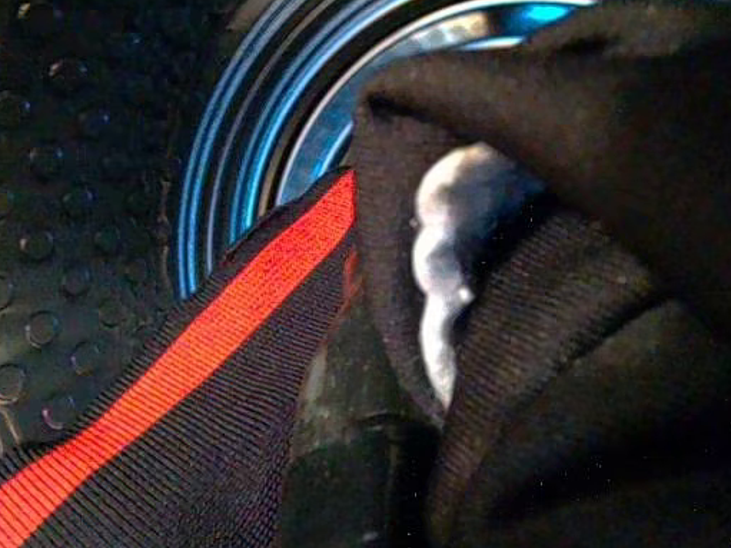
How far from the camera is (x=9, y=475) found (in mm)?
93

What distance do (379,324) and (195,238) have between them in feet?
1.565

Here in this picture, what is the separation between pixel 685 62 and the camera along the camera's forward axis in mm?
60

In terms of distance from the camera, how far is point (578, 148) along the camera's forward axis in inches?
2.49

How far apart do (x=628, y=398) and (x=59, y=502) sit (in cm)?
8.4

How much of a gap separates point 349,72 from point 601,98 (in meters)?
0.477

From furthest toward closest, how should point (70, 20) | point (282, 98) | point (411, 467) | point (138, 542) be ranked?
point (282, 98), point (70, 20), point (138, 542), point (411, 467)

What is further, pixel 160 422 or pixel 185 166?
pixel 185 166

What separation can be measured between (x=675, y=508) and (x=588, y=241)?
1.21 inches

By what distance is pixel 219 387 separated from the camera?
0.320 feet

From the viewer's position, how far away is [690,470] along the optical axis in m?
0.063

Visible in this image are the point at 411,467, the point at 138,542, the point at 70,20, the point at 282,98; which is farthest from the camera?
the point at 282,98

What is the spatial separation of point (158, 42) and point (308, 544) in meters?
0.454

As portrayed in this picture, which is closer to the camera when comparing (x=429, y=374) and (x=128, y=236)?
(x=429, y=374)

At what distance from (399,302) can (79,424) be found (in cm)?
6.8

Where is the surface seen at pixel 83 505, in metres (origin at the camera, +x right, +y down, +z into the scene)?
(-0.043, 0.035, 0.089)

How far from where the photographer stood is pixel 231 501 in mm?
88

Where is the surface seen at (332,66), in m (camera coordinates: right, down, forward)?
(-0.029, -0.183, 0.503)

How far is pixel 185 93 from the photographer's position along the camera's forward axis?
1.560 ft

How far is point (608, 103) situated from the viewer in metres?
0.061

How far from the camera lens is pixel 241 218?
0.536 m

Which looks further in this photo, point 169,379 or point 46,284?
point 46,284

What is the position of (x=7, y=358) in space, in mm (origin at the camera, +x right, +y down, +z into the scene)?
(-215, 51, 350)
